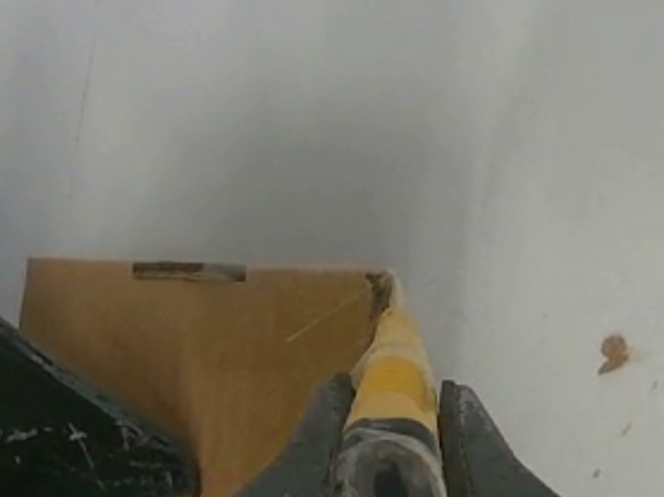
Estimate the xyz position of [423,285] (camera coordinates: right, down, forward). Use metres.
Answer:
(0.028, 0.011, 0.281)

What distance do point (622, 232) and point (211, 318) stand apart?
4.88 inches

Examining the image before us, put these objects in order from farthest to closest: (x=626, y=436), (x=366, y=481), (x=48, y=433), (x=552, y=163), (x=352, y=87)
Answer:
(x=352, y=87)
(x=552, y=163)
(x=626, y=436)
(x=48, y=433)
(x=366, y=481)

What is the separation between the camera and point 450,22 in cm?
30.6

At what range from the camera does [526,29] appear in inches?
11.79

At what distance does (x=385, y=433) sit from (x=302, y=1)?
0.235m

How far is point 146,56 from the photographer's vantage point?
326mm

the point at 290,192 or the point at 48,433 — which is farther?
the point at 290,192

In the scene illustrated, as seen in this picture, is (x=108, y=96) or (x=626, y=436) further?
(x=108, y=96)

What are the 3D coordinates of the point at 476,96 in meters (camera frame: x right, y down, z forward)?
(0.046, -0.048, 0.296)

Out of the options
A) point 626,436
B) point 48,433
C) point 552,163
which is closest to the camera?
point 48,433

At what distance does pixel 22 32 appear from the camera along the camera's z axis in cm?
34.0

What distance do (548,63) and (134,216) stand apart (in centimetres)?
14.1

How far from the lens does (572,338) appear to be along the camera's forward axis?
0.267 metres

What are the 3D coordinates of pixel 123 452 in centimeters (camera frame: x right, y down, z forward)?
(-4.7, 4.7, 21.6)

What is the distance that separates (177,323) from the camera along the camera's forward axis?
238 millimetres

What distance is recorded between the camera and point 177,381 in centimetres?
23.3

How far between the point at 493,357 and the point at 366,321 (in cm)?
5.8

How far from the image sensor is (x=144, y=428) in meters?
0.220

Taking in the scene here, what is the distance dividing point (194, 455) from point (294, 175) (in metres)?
0.106

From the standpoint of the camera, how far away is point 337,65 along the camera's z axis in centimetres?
31.0

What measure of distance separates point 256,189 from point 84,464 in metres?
0.118

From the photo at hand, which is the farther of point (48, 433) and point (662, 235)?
point (662, 235)
